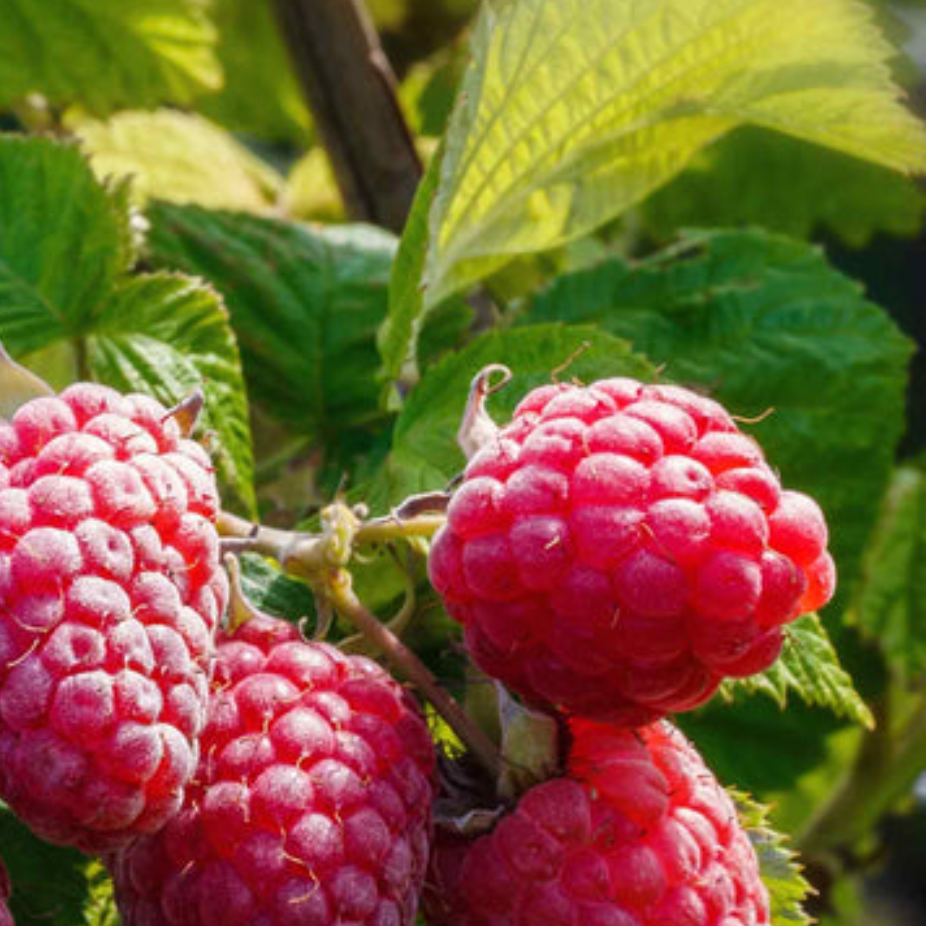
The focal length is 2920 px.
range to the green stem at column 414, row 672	18.6 cm
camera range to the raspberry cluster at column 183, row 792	17.1 cm
